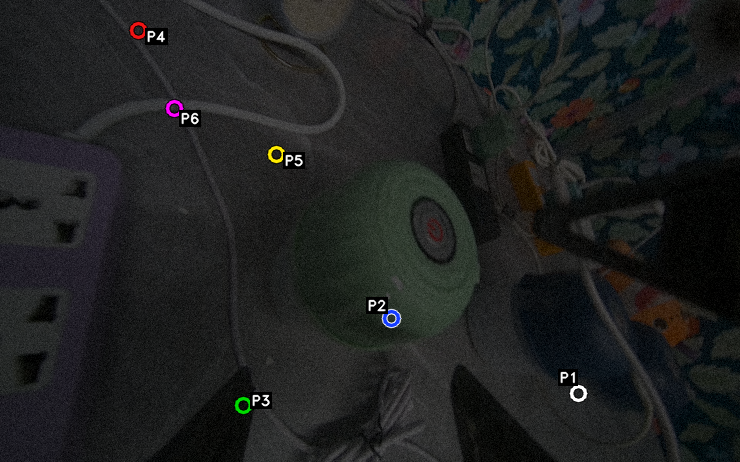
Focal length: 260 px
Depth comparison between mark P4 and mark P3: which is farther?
Mark P4.

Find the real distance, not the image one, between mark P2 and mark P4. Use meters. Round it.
About 0.25m.

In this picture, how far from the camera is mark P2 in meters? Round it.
About 0.10m.

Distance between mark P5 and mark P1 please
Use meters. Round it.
About 0.50m.

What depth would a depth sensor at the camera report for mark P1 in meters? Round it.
About 0.37m.

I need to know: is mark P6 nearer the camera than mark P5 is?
Yes.

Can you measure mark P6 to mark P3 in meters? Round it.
About 0.18m.

